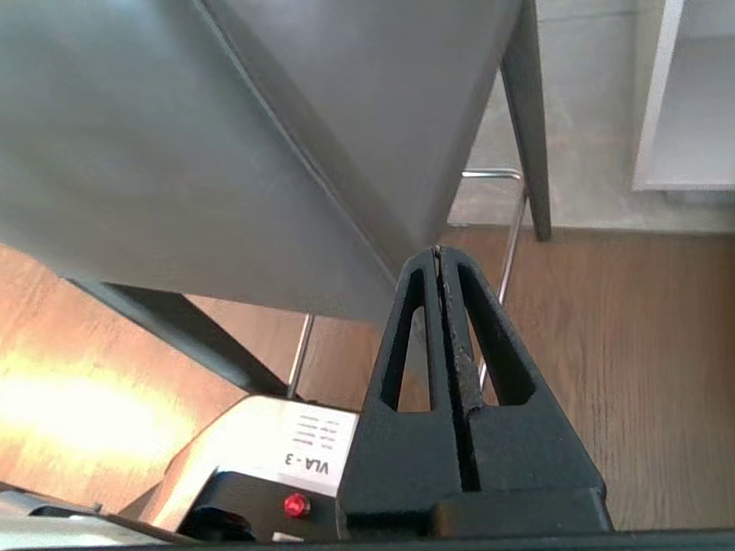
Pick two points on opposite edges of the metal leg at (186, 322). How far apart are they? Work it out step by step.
Physical span ~ 5.0 cm
Opposite edges: (171, 346), (196, 307)
Span in pixels = sqrt((196 - 171)**2 + (346 - 307)**2) = 46 px
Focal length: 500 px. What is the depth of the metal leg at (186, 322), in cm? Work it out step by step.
Distance = focal length * physical span / span in pixels = 500 * 5.0 / 46 = 54.3 cm
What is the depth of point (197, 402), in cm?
100.1
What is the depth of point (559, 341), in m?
0.847
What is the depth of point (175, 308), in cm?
53.3
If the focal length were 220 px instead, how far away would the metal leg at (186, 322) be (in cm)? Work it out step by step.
Distance = focal length * physical span / span in pixels = 220 * 5.0 / 46 = 23.9 cm
